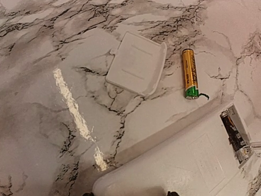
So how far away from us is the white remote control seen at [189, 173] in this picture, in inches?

Roughly 3.9 in

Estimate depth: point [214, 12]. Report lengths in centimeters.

Roughly 18.9 cm

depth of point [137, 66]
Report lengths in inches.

Roughly 5.2 in

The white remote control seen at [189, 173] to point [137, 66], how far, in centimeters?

Roughly 8.3 cm

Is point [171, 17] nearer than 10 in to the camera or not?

Yes

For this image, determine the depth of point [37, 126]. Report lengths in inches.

Roughly 4.1 in

